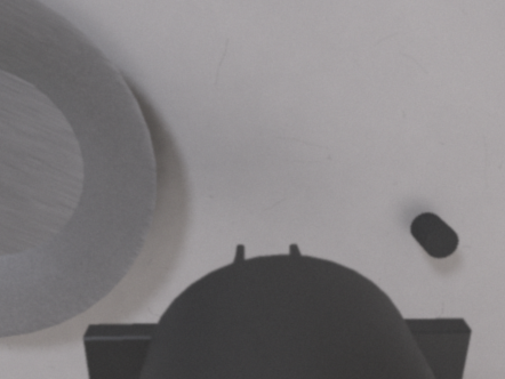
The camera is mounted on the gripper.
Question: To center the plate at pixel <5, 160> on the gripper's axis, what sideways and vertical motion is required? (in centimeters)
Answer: 12.2 cm to the left, then 2.8 cm up

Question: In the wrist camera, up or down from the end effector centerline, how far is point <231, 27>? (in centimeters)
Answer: 8.8 cm up

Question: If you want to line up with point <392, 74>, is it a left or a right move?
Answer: right

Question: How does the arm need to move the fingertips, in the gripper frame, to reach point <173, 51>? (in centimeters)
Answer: 4.2 cm to the left, then 7.7 cm up, then 4.3 cm forward

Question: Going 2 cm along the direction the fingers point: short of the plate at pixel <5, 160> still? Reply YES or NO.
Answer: YES

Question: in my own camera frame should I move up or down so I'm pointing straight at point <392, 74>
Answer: up

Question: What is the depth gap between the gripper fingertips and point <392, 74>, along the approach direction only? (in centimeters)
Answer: 4.6 cm

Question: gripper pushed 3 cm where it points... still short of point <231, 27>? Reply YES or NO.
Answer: YES

